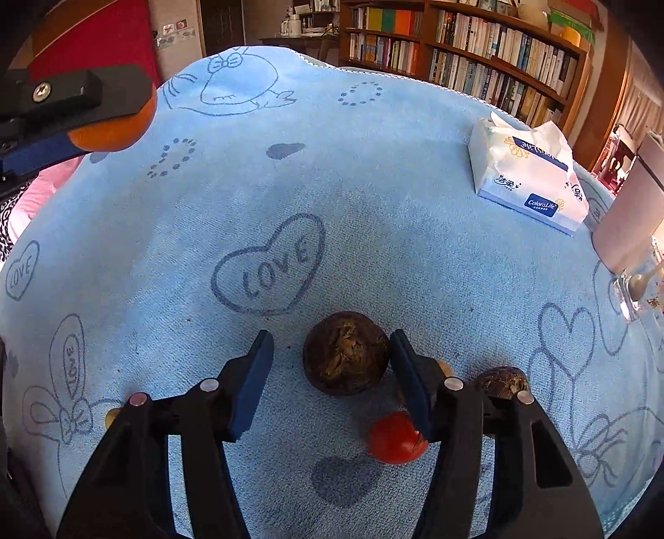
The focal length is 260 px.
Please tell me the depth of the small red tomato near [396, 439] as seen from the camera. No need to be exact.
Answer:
about 9 cm
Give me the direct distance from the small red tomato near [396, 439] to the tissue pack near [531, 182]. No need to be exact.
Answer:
about 21 cm
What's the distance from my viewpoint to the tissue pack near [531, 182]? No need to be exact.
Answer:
about 15 cm
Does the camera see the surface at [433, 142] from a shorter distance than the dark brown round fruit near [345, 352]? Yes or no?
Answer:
no
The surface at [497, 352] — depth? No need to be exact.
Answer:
about 12 cm
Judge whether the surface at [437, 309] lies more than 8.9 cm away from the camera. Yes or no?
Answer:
yes
